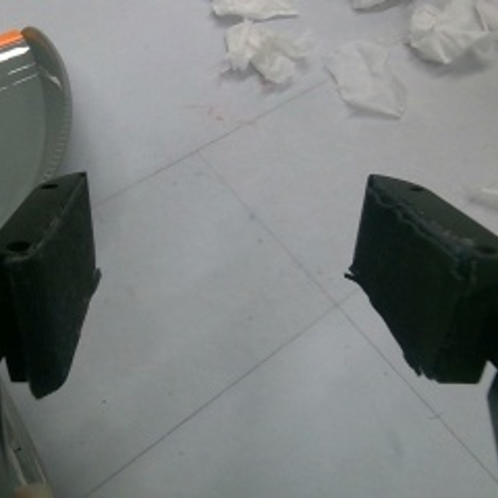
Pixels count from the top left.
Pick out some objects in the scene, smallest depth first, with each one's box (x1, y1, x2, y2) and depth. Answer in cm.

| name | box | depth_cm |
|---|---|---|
| crumpled white tissue | [328, 42, 407, 116] | 23.3 |
| crumpled white tissue | [409, 0, 492, 64] | 23.5 |
| crumpled white tissue | [226, 21, 311, 83] | 23.8 |

